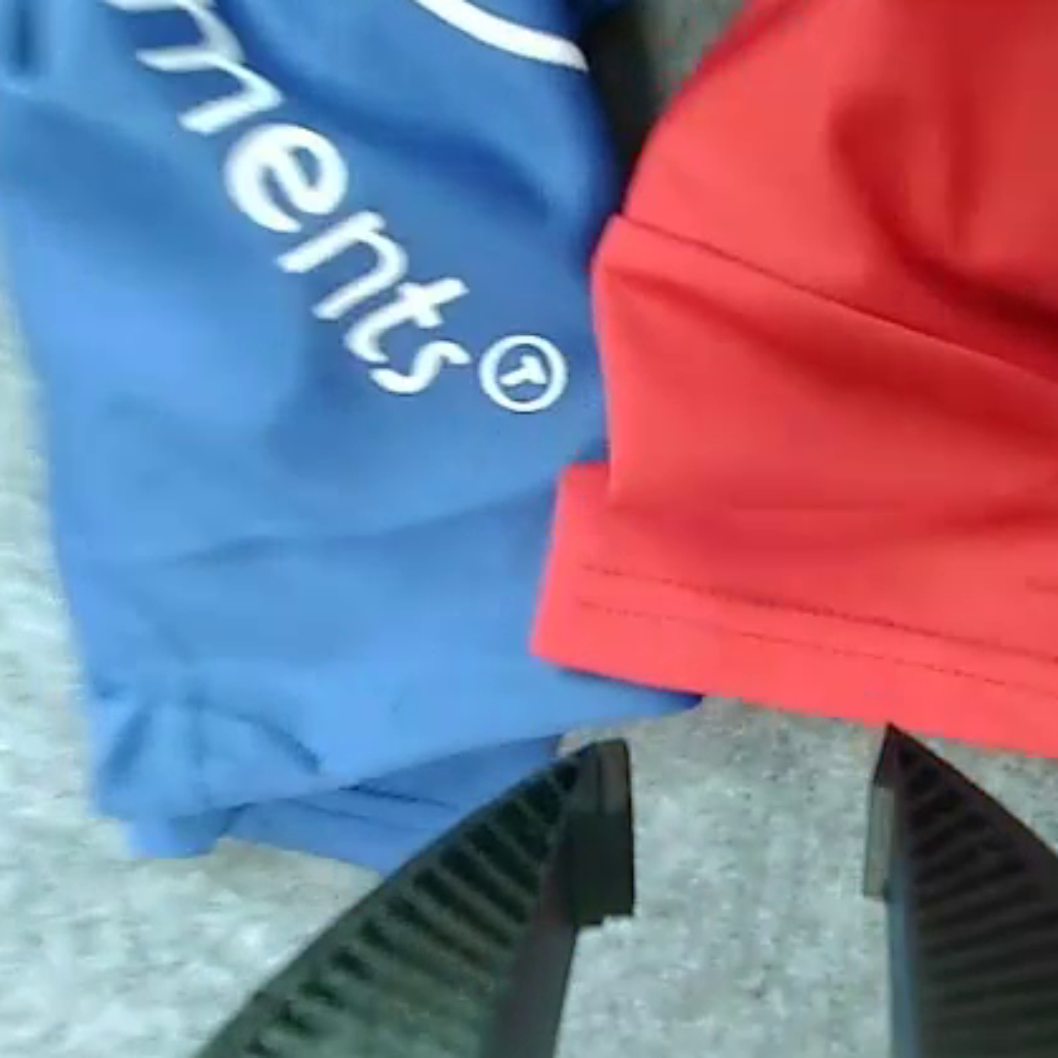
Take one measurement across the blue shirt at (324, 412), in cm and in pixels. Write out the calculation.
True size ≈ 8.9 cm
Opposite edges: (42, 428), (602, 397)
Apparent size = √((602 − 42)² + (428 − 397)²) = 561 px
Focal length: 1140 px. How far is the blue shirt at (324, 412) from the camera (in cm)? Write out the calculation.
Distance from the camera = focal length × true size / apparent size = 1140 × 8.9 / 561 = 18.1 cm
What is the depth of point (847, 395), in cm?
16.7
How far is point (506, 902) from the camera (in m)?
0.10
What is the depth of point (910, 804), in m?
0.12
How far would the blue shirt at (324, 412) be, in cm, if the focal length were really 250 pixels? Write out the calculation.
Distance from the camera = focal length × true size / apparent size = 250 × 8.9 / 561 = 4.0 cm
